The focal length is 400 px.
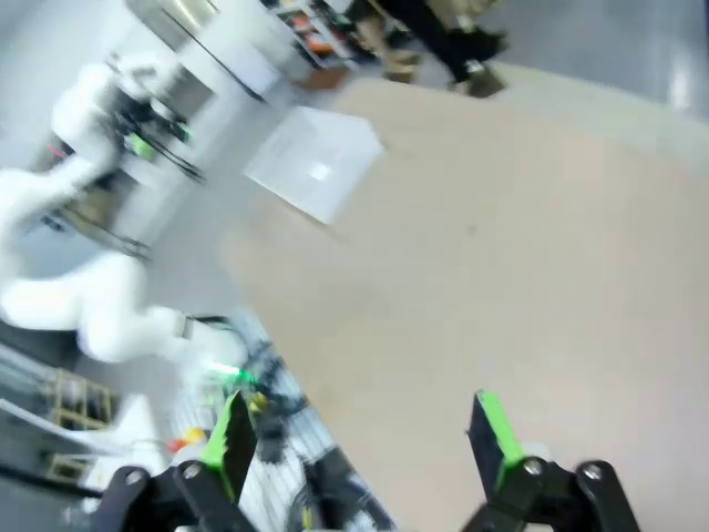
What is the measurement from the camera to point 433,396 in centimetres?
48.8

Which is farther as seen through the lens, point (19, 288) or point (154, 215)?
point (154, 215)

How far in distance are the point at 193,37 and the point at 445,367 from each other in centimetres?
386.0

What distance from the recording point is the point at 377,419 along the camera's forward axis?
1.699ft

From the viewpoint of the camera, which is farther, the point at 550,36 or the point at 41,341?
the point at 41,341

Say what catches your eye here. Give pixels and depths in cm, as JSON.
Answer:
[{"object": "small basket", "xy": [316, 165], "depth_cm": 89.0}]

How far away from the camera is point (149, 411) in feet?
3.43

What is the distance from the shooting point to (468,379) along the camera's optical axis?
1.540 feet

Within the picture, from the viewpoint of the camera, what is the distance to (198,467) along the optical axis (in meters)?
0.10

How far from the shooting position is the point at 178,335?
80.7cm

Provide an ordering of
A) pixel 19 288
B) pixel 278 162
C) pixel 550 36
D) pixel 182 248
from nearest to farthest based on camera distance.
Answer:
pixel 19 288
pixel 278 162
pixel 550 36
pixel 182 248

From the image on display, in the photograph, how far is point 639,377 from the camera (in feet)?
1.13

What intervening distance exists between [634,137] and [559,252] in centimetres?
133.5

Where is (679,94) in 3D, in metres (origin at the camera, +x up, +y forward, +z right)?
(0.830, 1.218, 1.436)

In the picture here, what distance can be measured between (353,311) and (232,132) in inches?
147.14

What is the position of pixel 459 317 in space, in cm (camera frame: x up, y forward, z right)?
(-4.8, 51.7, 13.5)

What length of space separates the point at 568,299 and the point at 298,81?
359.2 centimetres

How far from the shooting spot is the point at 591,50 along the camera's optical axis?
161.1cm
